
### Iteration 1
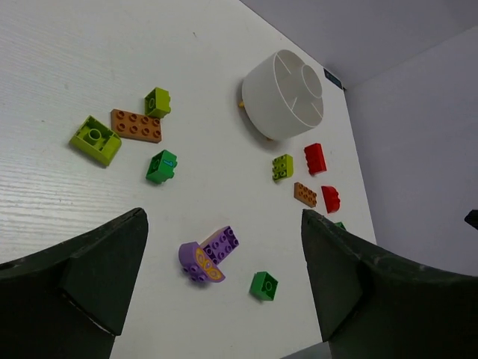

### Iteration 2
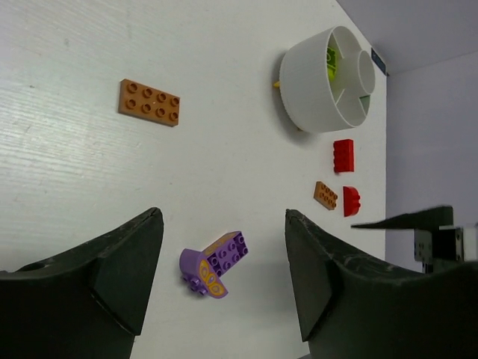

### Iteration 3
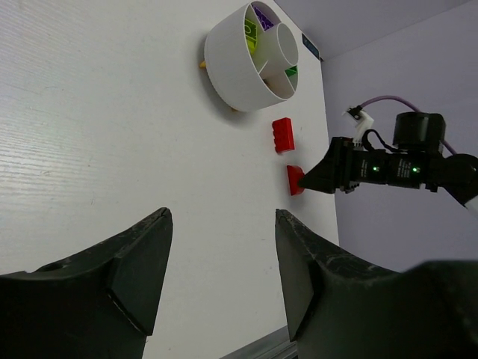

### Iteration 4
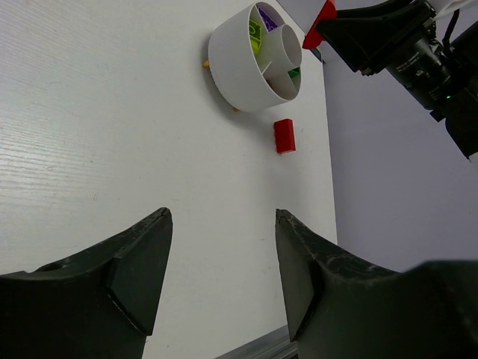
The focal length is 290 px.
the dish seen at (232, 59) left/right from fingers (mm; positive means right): +1
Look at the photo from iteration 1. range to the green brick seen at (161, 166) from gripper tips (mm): 222
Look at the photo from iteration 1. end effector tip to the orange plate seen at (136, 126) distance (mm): 259
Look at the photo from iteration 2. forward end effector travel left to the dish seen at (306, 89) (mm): 275
